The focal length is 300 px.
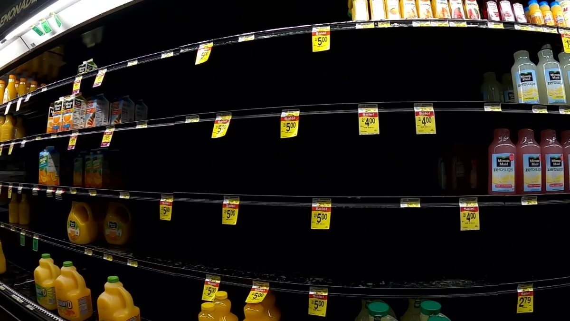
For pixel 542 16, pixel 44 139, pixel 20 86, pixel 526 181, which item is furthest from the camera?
pixel 20 86

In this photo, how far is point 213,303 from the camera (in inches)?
54.9

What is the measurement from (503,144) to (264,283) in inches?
51.3

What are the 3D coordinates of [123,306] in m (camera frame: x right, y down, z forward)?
(-0.86, 0.78, 1.60)

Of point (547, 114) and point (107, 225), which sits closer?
point (547, 114)

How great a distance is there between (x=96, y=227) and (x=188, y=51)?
1.39 m

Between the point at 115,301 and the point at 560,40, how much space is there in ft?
8.92

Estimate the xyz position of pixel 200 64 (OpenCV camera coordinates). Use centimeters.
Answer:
(-51, -58, 183)

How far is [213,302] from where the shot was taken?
1434mm

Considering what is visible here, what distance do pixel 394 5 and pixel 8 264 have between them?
12.9 ft

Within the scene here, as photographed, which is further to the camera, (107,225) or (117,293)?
(107,225)

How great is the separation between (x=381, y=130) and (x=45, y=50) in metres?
2.60

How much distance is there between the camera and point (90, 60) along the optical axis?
2193mm

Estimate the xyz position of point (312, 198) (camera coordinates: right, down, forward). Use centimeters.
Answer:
(12, 17, 134)

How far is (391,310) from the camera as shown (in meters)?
1.35

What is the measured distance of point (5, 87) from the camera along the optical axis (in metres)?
3.04

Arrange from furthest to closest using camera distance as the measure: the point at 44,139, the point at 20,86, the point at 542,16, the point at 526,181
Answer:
the point at 20,86, the point at 44,139, the point at 542,16, the point at 526,181

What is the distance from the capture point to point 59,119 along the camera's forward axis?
2.27 metres

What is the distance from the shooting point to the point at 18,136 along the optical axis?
294 centimetres

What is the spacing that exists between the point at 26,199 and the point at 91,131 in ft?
4.91

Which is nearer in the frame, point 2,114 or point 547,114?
point 547,114

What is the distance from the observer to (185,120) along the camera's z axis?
5.13 ft

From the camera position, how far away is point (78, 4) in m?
2.35
